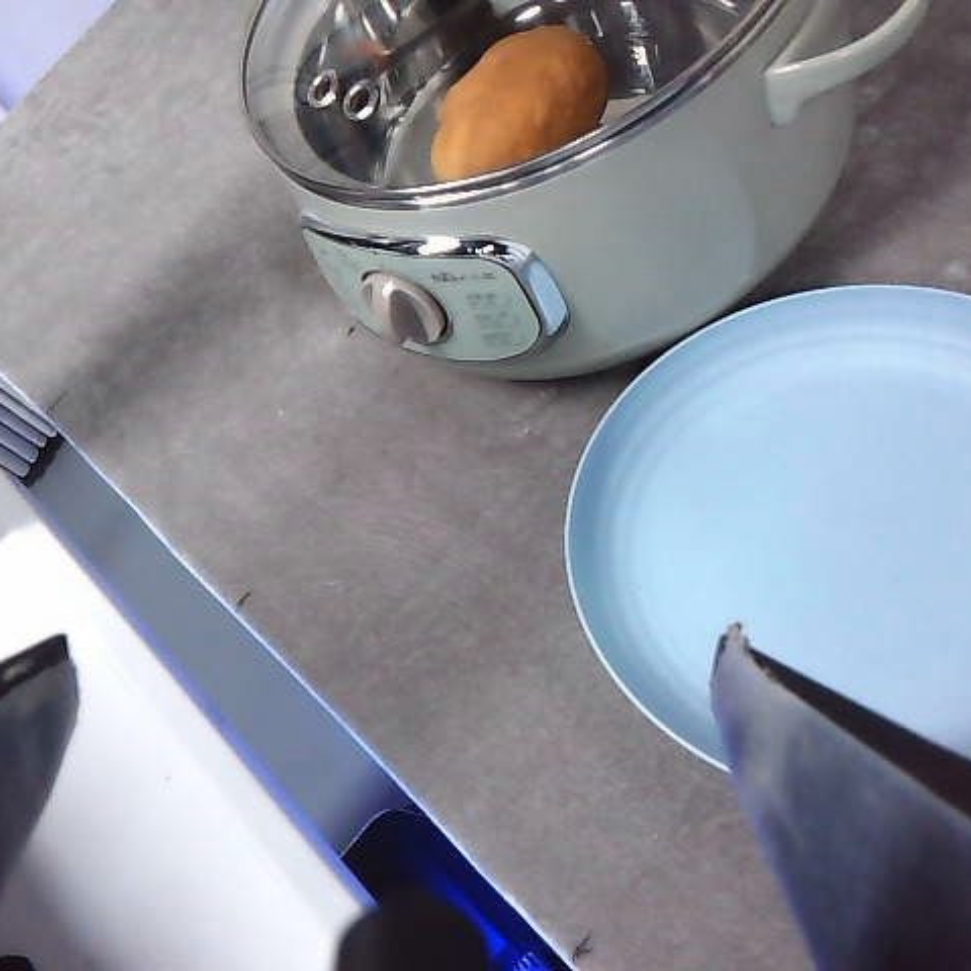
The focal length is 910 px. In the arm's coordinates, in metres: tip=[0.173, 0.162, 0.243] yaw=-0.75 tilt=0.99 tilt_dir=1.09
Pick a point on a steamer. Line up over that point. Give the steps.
Steamer: pixel (646, 225)
Going straight down, the gripper lands at: (638, 899)
Offset right in the image ~ 0.045 m
Offset up in the image ~ 0.210 m
Image right, in the arm's axes = (cos(yaw), sin(yaw)) = (cos(-0.75), sin(-0.75)) = (0.732, -0.682)
Image up, in the arm's axes = (-sin(yaw), cos(yaw)) = (0.682, 0.732)
Move = offset right * image right + offset up * image up = 0.045 * (0.732, -0.682) + 0.210 * (0.682, 0.732) = (0.176, 0.123) m
Goal = tip + move = (0.173, 0.162) + (0.176, 0.123) = (0.349, 0.285) m
Distance to move = sqrt(0.176**2 + 0.123**2) = 0.215 m
Lined up already (within 0.02 m)? 0.215 >= 0.02, so no
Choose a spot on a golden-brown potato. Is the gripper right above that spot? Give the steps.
Golden-brown potato: pixel (522, 98)
Going straight down, the gripper lands at: (638, 899)
Offset right in the image ~ 0.007 m (measured in the arm's xy plane; from this camera angle, the point appears left of the landing spot)
Offset up in the image ~ 0.287 m
Image right, in the arm's axes = (cos(yaw), sin(yaw)) = (cos(-0.75), sin(-0.75)) = (0.732, -0.682)
Image up, in the arm's axes = (-sin(yaw), cos(yaw)) = (0.682, 0.732)
Move = offset right * image right + offset up * image up = 0.007 * (0.732, -0.682) + 0.287 * (0.682, 0.732) = (0.201, 0.205) m
Goal = tip + move = (0.173, 0.162) + (0.201, 0.205) = (0.374, 0.367) m
Distance to move = sqrt(0.201**2 + 0.205**2) = 0.287 m
Lined up (within 0.02 m)? 0.287 >= 0.02, so no
